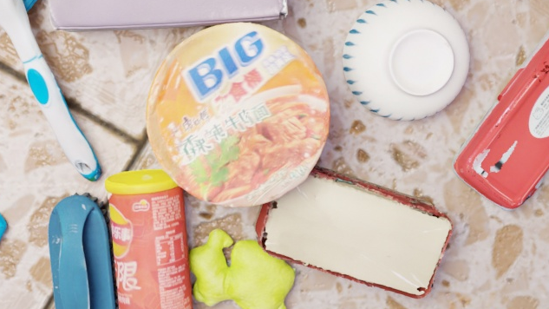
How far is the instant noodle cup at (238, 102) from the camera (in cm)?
69.5
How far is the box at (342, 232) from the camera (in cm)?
73.3
